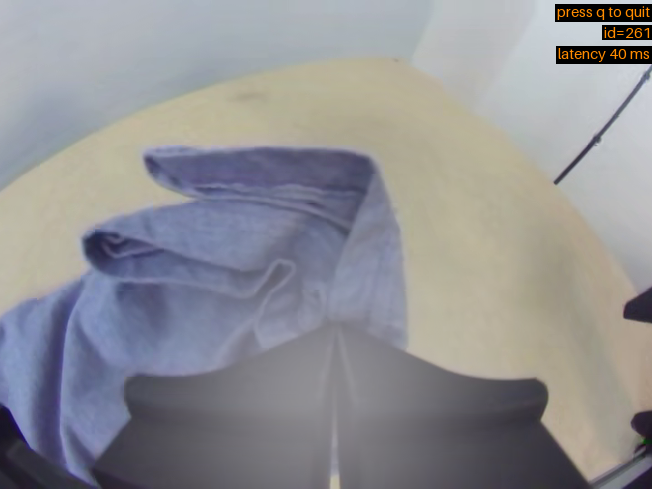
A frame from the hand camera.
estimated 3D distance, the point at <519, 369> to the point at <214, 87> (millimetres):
392
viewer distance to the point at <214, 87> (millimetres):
295
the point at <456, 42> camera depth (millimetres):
797
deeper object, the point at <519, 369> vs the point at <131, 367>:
point at <519, 369>
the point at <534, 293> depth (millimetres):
237
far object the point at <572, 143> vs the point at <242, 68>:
point at <572, 143>
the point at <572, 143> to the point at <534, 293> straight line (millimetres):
1525
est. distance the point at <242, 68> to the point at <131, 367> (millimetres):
449
